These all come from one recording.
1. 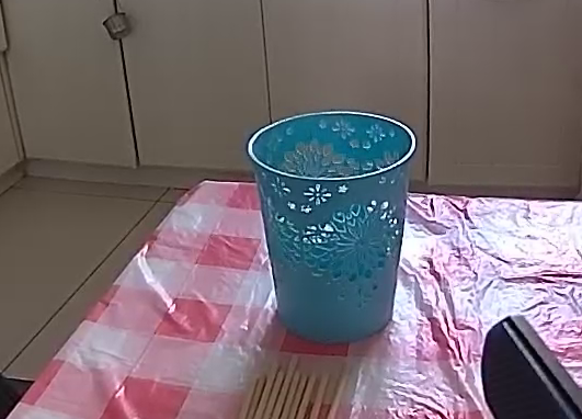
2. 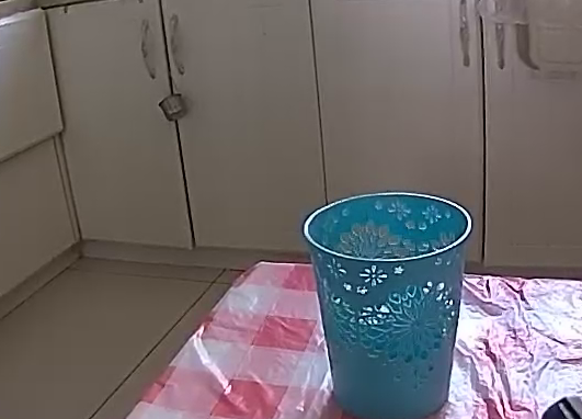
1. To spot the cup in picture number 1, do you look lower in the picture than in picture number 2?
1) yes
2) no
2
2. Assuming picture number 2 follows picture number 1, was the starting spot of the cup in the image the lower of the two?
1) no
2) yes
1
